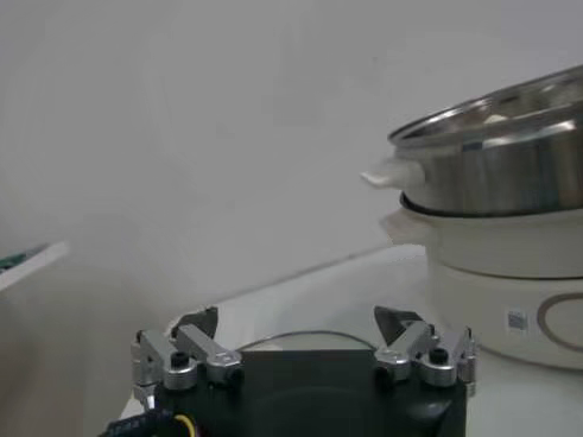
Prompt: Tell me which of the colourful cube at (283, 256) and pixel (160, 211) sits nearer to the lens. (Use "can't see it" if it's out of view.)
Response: can't see it

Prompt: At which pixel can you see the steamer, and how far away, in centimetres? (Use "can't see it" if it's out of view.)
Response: (534, 143), 27.4 centimeters

